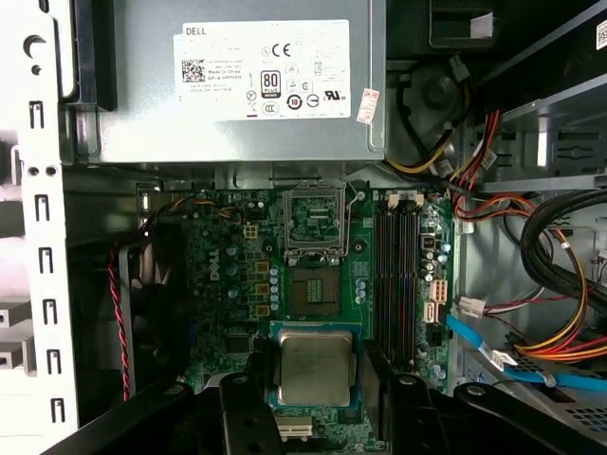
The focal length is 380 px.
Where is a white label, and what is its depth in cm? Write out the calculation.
Pixel: (283, 70)
Edges: (176, 72), (349, 68)
Apparent size = √((349 - 176)² + (72 - 68)²) = 173 px
Actual size ≈ 7.7 cm
Depth = focal length × actual size / apparent size = 380 × 7.7 / 173 = 16.9 cm
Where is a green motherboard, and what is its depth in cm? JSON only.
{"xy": [291, 272], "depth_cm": 31.8}
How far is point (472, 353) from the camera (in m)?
0.335
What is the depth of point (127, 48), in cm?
16.4
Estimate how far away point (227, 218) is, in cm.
31.3
